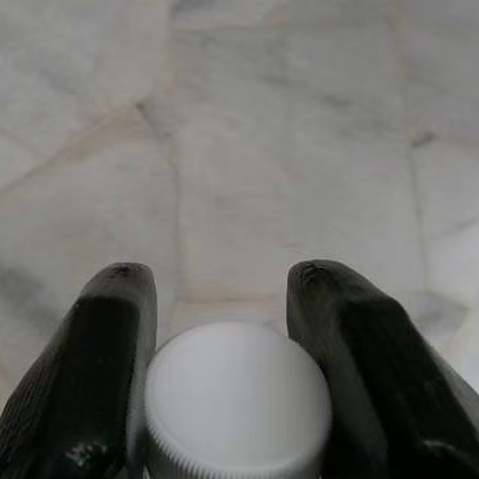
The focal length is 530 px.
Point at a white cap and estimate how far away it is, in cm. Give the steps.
Pixel: (238, 398)
Opposite edges: (148, 431), (328, 431)
Apparent size = 328 - 148 = 180 px
True size ~ 2.4 cm
Distance = focal length * true size / apparent size = 530 * 2.4 / 180 = 7.1 cm
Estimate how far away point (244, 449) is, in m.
0.067
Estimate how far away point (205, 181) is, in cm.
74.3
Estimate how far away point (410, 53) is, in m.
0.806
